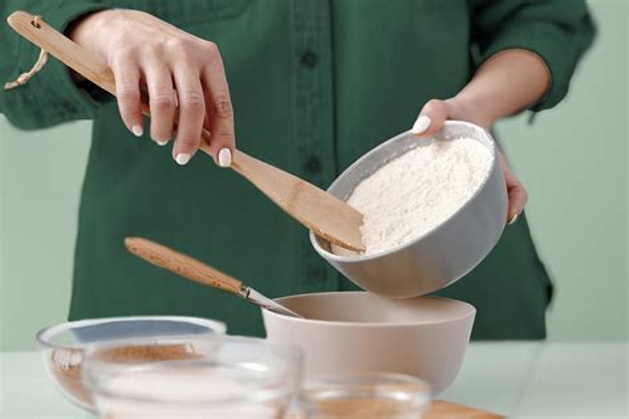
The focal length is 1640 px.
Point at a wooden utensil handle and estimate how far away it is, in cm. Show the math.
Pixel: (73, 56)
Endpoints: (12, 13), (209, 146)
Size in pixels = √((209 - 12)² + (146 - 13)²) = 238 px
True size ≈ 16.7 cm
Distance = focal length · true size / size in pixels = 1640 · 16.7 / 238 = 115.1 cm
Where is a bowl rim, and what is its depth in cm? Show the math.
Pixel: (369, 325)
Endpoints: (263, 309), (475, 314)
Size in pixels = √((475 - 263)² + (314 - 309)²) = 212 px
True size ≈ 14.7 cm
Distance = focal length · true size / size in pixels = 1640 · 14.7 / 212 = 113.7 cm
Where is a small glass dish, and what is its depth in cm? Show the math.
Pixel: (121, 336)
Endpoints: (43, 359), (224, 326)
Size in pixels = √((224 - 43)² + (359 - 326)²) = 184 px
True size ≈ 11.9 cm
Distance = focal length · true size / size in pixels = 1640 · 11.9 / 184 = 106.1 cm
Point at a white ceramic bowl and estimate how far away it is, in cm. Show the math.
Pixel: (377, 334)
Endpoints: (266, 324), (467, 342)
Size in pixels = √((467 - 266)² + (342 - 324)²) = 202 px
True size ≈ 13.5 cm
Distance = focal length · true size / size in pixels = 1640 · 13.5 / 202 = 109.6 cm
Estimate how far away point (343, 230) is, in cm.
119.1
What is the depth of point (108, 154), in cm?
149.0
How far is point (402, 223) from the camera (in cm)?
117.4
